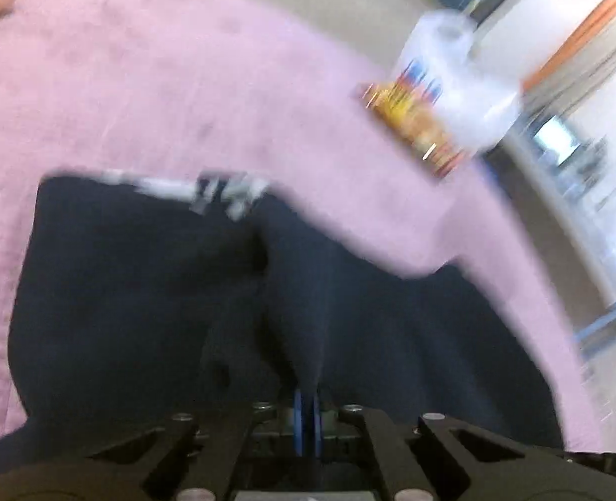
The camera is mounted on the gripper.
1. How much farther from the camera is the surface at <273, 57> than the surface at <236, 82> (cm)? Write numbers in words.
sixteen centimetres
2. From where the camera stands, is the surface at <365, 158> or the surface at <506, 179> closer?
the surface at <365, 158>
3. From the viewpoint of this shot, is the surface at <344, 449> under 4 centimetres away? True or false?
false
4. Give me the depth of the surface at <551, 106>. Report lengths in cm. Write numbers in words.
one hundred ninety-two centimetres
